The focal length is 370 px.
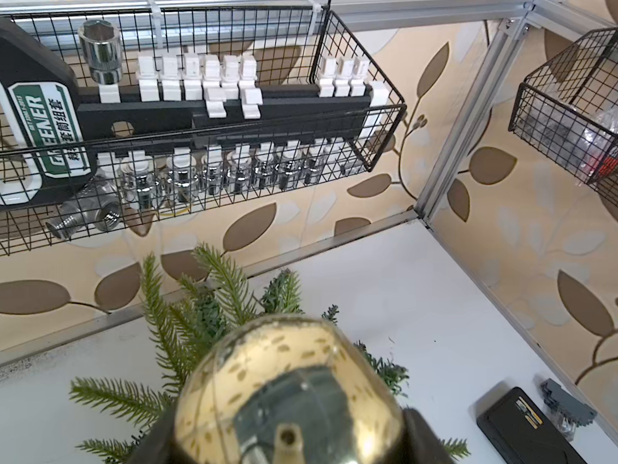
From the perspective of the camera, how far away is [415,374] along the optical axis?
0.59 meters

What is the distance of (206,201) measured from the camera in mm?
316

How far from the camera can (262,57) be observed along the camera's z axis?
0.40m

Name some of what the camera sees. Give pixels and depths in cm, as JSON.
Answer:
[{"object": "shiny gold bauble", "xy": [289, 406], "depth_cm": 7.3}, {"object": "black flat box", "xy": [552, 463], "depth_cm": 51.6}]

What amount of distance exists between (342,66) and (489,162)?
53.5 centimetres

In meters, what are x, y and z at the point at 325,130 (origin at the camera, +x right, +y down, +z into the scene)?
(0.013, -0.083, 0.319)

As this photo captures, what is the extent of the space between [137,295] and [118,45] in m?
0.47

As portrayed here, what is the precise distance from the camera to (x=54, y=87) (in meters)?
0.21

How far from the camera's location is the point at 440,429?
1.781 ft

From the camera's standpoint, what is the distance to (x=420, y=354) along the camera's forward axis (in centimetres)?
61.5

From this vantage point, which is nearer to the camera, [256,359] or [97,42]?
[256,359]

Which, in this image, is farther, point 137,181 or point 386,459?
point 137,181

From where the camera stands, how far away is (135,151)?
0.27 m

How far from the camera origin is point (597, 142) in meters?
0.40

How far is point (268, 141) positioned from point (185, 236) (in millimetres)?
314

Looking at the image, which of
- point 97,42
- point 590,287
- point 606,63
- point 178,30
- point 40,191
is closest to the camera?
point 97,42

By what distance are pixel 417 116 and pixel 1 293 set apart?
2.218 ft

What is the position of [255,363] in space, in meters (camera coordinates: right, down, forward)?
(-0.012, 0.027, 0.080)
